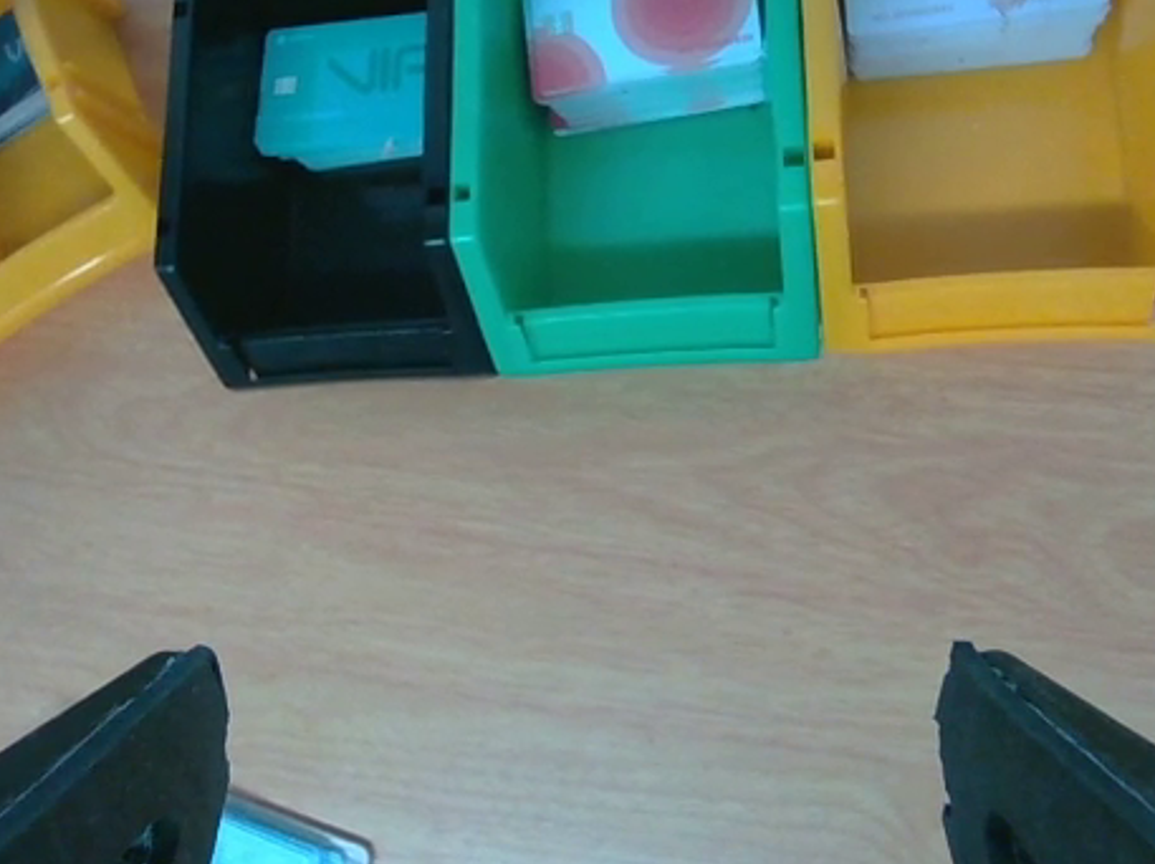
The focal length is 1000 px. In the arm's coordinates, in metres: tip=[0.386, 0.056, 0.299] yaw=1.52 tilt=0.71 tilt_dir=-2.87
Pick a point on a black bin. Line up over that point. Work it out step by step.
Black bin: at (304, 276)
Spot straight below the gripper: (787, 608)
Gap right in the picture ~ -0.204 m
Gap up in the picture ~ 0.141 m
Picture right, in the arm's axes = (cos(yaw), sin(yaw)) = (cos(1.52), sin(1.52)) = (0.051, 0.999)
Picture up, in the arm's axes = (-sin(yaw), cos(yaw)) = (-0.999, 0.051)
Move = gap right * picture right + gap up * picture up = -0.204 * (0.051, 0.999) + 0.141 * (-0.999, 0.051) = (-0.151, -0.197) m
Target = tip + move = (0.386, 0.056) + (-0.151, -0.197) = (0.235, -0.141) m
Length of the move = sqrt((-0.151)**2 + (-0.197)**2) = 0.248 m
Lined up to begin with (within 0.02 m)? 0.248 >= 0.02, so no
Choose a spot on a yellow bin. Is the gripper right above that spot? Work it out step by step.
Yellow bin: at (1055, 200)
Spot straight below the gripper: (787, 608)
Gap right in the picture ~ 0.103 m
Gap up in the picture ~ 0.145 m
Picture right, in the arm's axes = (cos(yaw), sin(yaw)) = (cos(1.52), sin(1.52)) = (0.051, 0.999)
Picture up, in the arm's axes = (-sin(yaw), cos(yaw)) = (-0.999, 0.051)
Move = gap right * picture right + gap up * picture up = 0.103 * (0.051, 0.999) + 0.145 * (-0.999, 0.051) = (-0.140, 0.110) m
Target = tip + move = (0.386, 0.056) + (-0.140, 0.110) = (0.246, 0.166) m
Length of the move = sqrt((-0.140)**2 + 0.110**2) = 0.178 m
Lined up (within 0.02 m)? 0.178 >= 0.02, so no
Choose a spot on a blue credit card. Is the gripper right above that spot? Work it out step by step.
Blue credit card: at (342, 82)
Spot straight below the gripper: (787, 608)
Gap right in the picture ~ -0.172 m
Gap up in the picture ~ 0.214 m
Picture right, in the arm's axes = (cos(yaw), sin(yaw)) = (cos(1.52), sin(1.52)) = (0.051, 0.999)
Picture up, in the arm's axes = (-sin(yaw), cos(yaw)) = (-0.999, 0.051)
Move = gap right * picture right + gap up * picture up = -0.172 * (0.051, 0.999) + 0.214 * (-0.999, 0.051) = (-0.223, -0.161) m
Target = tip + move = (0.386, 0.056) + (-0.223, -0.161) = (0.163, -0.105) m
Length of the move = sqrt((-0.223)**2 + (-0.161)**2) = 0.275 m
Lined up (within 0.02 m)? 0.275 >= 0.02, so no
